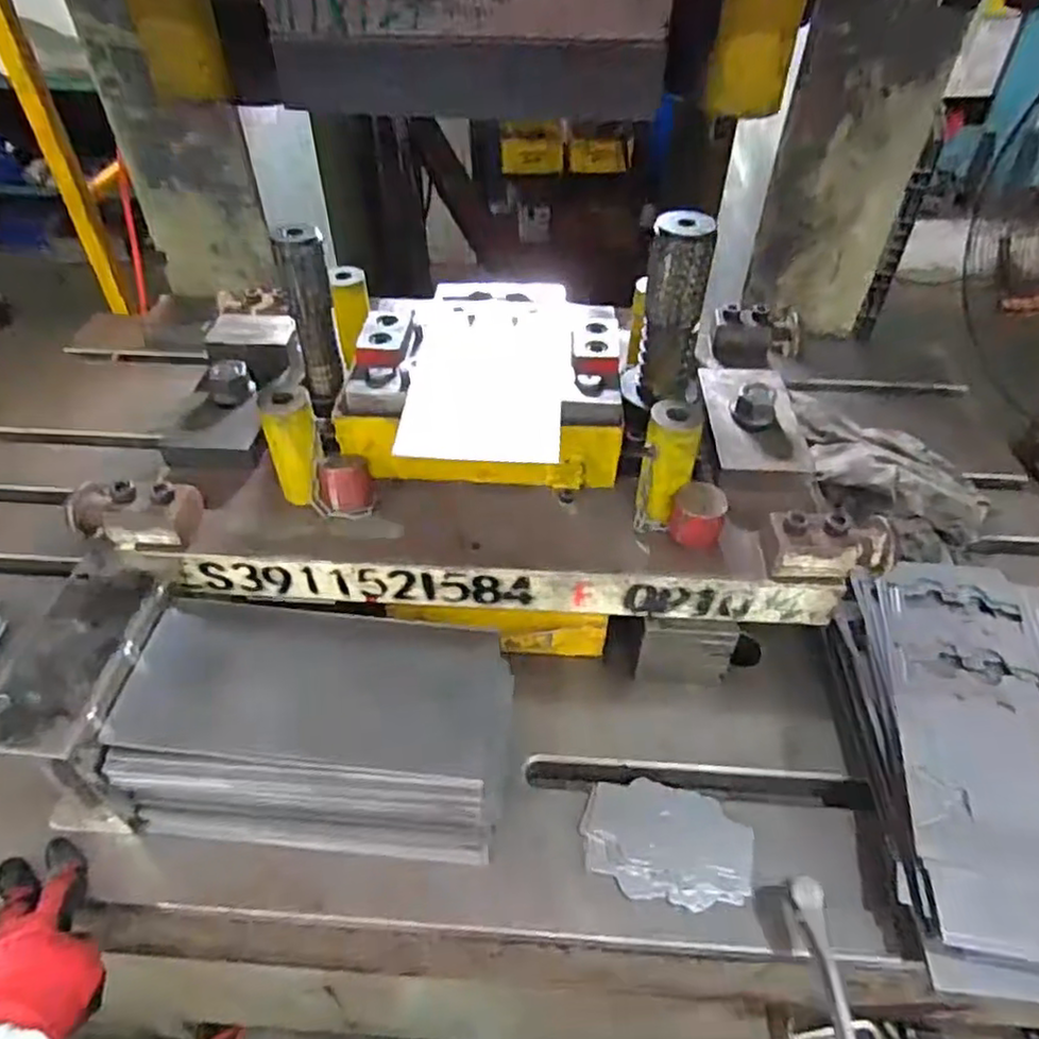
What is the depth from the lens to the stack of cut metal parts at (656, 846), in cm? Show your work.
Opposite edges: (579, 827), (754, 863)
Actual size across the line of sight ≈ 13.0 cm
Apparent size = sqrt((754 - 579)^2 + (863 - 827)^2) = 179 px
Focal length ≈ 710 px
Depth = focal length * actual size / apparent size = 710 * 13.0 / 179 = 51.6 cm
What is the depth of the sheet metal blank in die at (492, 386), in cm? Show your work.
Opposite edges: (544, 286), (544, 465)
Actual size across the line of sight ≈ 15.1 cm
Apparent size = 465 - 286 = 179 px
Depth = focal length * actual size / apparent size = 710 * 15.1 / 179 = 59.9 cm
